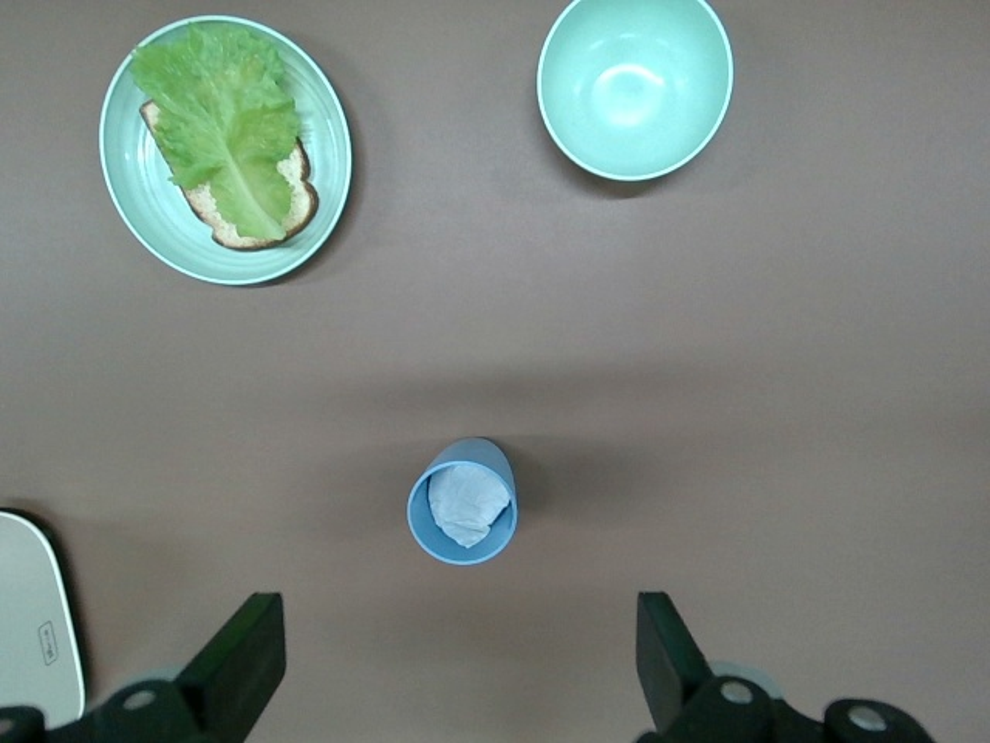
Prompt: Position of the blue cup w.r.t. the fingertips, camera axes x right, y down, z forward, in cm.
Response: -0.8, -0.5, 29.6

